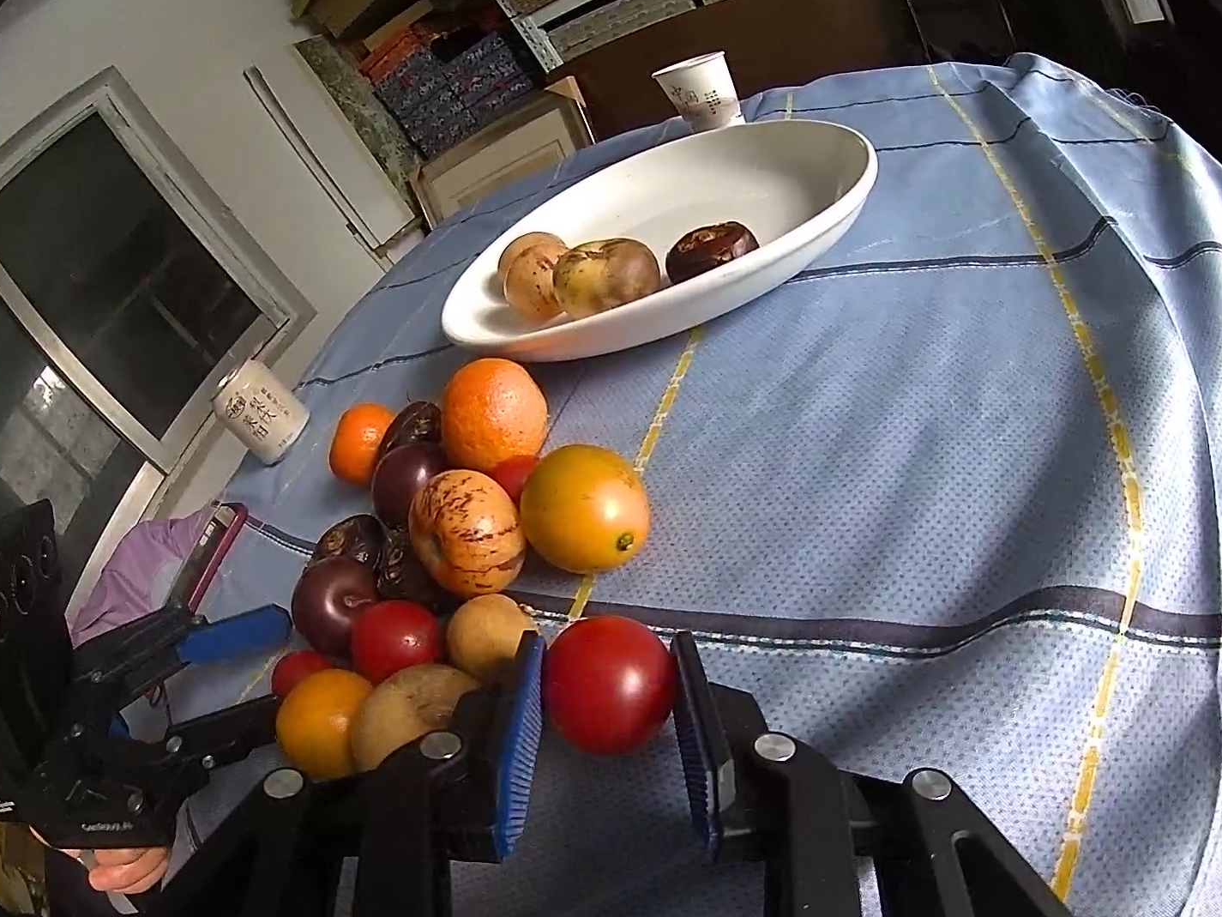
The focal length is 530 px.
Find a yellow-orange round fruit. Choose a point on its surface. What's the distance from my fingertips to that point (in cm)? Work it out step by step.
Where the fingertips would meet: pixel (614, 659), depth: about 12.9 cm
Yellow-orange round fruit: pixel (584, 503), depth: about 14.1 cm
Forward = object depth - fingertip depth = 14.1 - 12.9 = 1.2 cm
Right of the fingertips: about -0.8 cm
Down from the fingertips: about -3.9 cm
Total distance = sqrt(forward^2 + right^2 + down^2) = sqrt(1.2^2 + (-0.8)^2 + (-3.9)^2) = 4.2 cm
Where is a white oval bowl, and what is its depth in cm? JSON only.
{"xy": [793, 178], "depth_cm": 25.8}
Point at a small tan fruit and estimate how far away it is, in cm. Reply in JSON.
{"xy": [412, 705], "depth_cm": 11.7}
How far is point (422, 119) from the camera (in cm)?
129.9
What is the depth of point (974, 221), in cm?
17.7
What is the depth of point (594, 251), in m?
0.208
